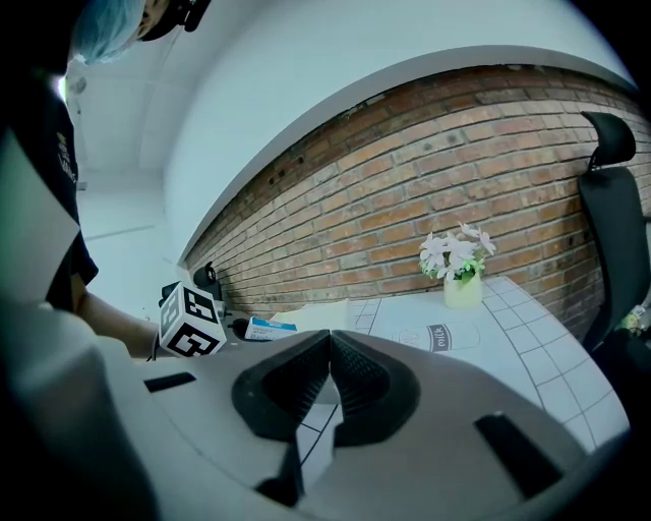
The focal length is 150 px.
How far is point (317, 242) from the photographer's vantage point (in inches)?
25.10

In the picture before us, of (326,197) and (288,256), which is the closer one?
(326,197)

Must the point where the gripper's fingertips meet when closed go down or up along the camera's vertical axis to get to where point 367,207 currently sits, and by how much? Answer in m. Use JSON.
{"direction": "up", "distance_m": 0.225}

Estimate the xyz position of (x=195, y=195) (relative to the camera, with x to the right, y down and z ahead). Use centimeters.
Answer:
(-101.0, -46.3, 91.0)

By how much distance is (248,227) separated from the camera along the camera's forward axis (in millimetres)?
850

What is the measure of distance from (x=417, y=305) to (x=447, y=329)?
14.1 centimetres

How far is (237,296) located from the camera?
3.702 ft

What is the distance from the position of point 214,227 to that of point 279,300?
872 millimetres

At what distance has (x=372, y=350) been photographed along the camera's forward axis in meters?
0.077

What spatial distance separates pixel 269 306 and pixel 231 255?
1.589 feet

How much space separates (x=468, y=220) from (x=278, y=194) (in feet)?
2.494

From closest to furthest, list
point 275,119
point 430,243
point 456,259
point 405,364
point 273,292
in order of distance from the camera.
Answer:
point 405,364 → point 456,259 → point 430,243 → point 275,119 → point 273,292

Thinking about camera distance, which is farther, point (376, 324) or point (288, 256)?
point (288, 256)

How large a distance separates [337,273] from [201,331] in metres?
0.517

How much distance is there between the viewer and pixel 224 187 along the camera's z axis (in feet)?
2.215

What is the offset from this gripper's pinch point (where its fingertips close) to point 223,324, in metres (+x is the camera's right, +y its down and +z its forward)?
(-0.168, 0.059, 0.108)

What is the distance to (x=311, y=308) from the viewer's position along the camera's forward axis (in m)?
0.457

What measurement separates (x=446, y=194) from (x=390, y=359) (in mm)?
511

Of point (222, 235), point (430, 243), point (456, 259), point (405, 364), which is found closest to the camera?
point (405, 364)

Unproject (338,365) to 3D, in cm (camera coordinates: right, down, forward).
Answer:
(0.6, 7.5, 9.2)

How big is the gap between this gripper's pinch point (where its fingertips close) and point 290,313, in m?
0.400

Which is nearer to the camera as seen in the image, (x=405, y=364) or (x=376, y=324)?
(x=405, y=364)

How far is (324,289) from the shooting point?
67.3cm

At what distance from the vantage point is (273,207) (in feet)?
2.364

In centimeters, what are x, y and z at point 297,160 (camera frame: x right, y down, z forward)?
(-13.5, -41.8, 59.7)

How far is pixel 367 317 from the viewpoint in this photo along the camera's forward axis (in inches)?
17.84

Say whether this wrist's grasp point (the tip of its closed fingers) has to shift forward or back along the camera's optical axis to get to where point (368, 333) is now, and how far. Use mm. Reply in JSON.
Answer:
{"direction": "forward", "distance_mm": 268}
